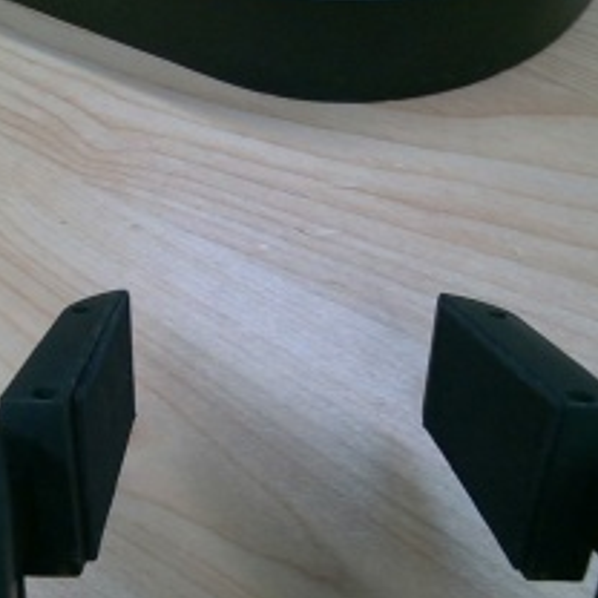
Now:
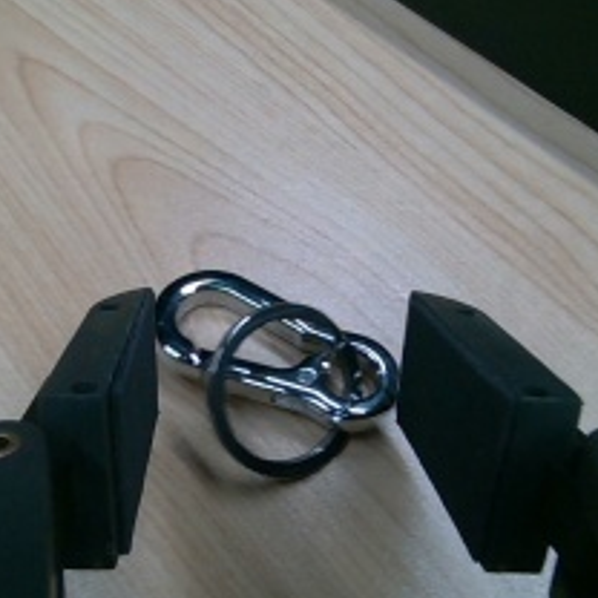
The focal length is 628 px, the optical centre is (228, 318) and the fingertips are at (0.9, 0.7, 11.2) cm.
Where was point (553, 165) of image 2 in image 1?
[64, 67]
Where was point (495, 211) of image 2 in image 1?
[17, 112]
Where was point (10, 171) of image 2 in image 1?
out of view
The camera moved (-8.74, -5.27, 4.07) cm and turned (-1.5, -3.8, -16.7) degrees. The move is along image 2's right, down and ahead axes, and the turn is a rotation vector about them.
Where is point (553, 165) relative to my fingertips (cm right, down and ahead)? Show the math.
Match in image 1: (64, 67)
Lens distortion: small
Without the rotation = (64, 67) rotated by (1.5, 3.8, 16.7) degrees = (187, 20)
Disparity in x = 187 − 553 = -366 px
Pixels from centre = 187 − 228 = -41 px
Depth = (focal length × move right − pixels from centre × move ahead) ÷ disparity = (628 × (-8.74) − (-41) × 4.07) ÷ (-366) = (-5488.72 − (-166.87)) ÷ (-366) = -5321.85 ÷ (-366) = 14.5 cm
Right of the camera = (x − centre x) × depth ÷ focal length = (553 − 228) × 14.5 ÷ 628 = 7.5 cm
Down from the camera = (y − centre y) × depth ÷ focal length = (165 − 318) × 14.5 ÷ 628 = -3.5 cm
From the fingertips = (right, down, depth) − fingertips = (7.5, -3.5, 14.5) − (0.9, 0.7, 11.2) = (6.6, -4.2, 3.3) cm
Between the fingers? no
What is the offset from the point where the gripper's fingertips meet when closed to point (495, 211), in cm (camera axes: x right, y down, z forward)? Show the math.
Match in image 1: (17, 112)
Lens distortion: small
Without the rotation = (17, 112) rotated by (1.5, 3.8, 16.7) degrees = (129, 52)
Disparity in x = 129 − 495 = -366 px
Pixels from centre = 129 − 228 = -99 px
Depth = (focal length × move right − pixels from centre × move ahead) ÷ disparity = (628 × (-8.74) − (-99) × 4.07) ÷ (-366) = (-5488.72 − (-402.93)) ÷ (-366) = -5085.79 ÷ (-366) = 13.9 cm
Right of the camera = (x − centre x) × depth ÷ focal length = (495 − 228) × 13.9 ÷ 628 = 5.9 cm
Down from the camera = (y − centre y) × depth ÷ focal length = (211 − 318) × 13.9 ÷ 628 = -2.4 cm
From the fingertips = (right, down, depth) − fingertips = (5.9, -2.4, 13.9) − (0.9, 0.7, 11.2) = (5.0, -3.1, 2.7) cm
Between the fingers? no
